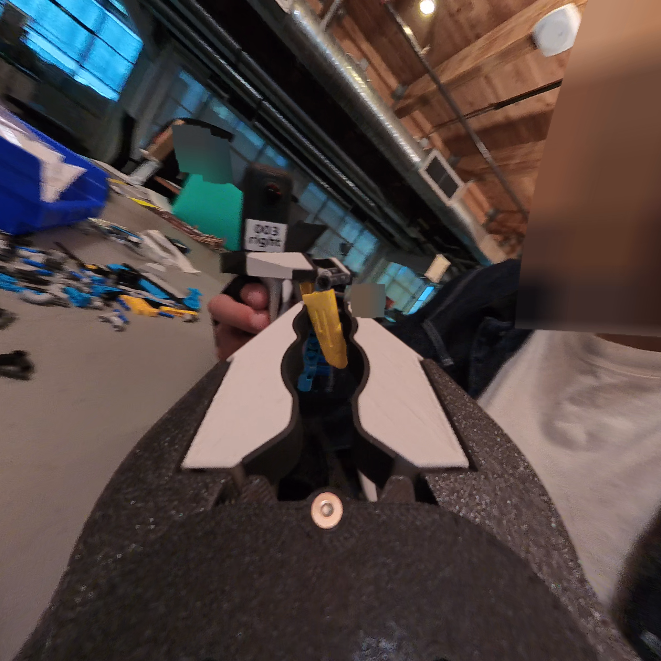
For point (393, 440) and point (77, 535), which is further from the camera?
point (77, 535)

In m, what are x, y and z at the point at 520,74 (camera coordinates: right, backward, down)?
(1.747, -2.557, -2.357)

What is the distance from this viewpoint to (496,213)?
446.1cm

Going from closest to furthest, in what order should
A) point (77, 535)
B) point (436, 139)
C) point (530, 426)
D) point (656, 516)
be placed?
point (77, 535), point (656, 516), point (530, 426), point (436, 139)

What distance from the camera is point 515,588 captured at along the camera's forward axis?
0.139 feet

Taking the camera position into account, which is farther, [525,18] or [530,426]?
[525,18]

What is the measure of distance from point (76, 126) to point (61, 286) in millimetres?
6304

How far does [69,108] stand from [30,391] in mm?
6616

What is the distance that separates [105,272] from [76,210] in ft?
0.376

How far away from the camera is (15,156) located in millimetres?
298

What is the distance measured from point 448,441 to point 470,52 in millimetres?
3869

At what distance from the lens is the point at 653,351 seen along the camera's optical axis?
0.242m

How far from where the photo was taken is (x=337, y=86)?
3.082 meters

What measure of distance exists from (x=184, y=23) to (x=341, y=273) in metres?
6.064

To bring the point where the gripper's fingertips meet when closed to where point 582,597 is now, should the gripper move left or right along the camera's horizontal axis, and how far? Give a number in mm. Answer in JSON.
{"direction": "right", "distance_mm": 40}

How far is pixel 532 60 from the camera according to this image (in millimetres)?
2389

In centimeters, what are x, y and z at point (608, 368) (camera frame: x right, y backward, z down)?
(26.1, -26.0, 3.6)

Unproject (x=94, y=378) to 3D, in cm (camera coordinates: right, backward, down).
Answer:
(-19.6, -23.0, 4.0)

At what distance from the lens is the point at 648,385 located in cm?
23.9

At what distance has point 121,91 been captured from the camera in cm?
472.6

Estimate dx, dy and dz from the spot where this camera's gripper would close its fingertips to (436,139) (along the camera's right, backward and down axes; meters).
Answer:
(1.489, -3.762, -2.680)

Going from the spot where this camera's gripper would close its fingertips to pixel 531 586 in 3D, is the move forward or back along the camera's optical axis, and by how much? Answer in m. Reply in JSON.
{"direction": "back", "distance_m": 0.110}

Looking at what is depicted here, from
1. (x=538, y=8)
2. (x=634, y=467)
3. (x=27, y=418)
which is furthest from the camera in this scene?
(x=538, y=8)

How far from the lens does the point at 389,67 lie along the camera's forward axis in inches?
134.02

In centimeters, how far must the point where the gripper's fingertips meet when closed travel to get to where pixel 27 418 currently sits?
20.4

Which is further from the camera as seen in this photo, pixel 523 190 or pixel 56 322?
pixel 523 190

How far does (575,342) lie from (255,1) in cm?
404.5
